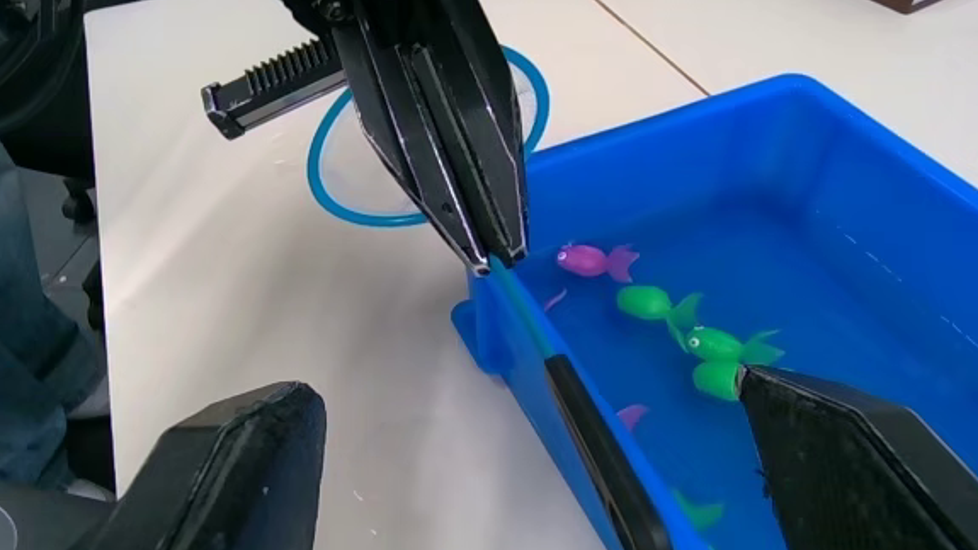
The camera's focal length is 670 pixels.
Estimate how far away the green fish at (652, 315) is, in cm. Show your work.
Physical span: about 3.2 cm
Endpoints: (622, 310), (696, 322)
Span in pixels = sqrt((696 - 622)^2 + (322 - 310)^2) = 75 px
Distance = focal length * physical span / span in pixels = 670 * 3.2 / 75 = 28.6 cm
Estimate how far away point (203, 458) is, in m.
0.067
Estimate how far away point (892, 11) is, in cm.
47.9
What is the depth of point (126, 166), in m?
0.400
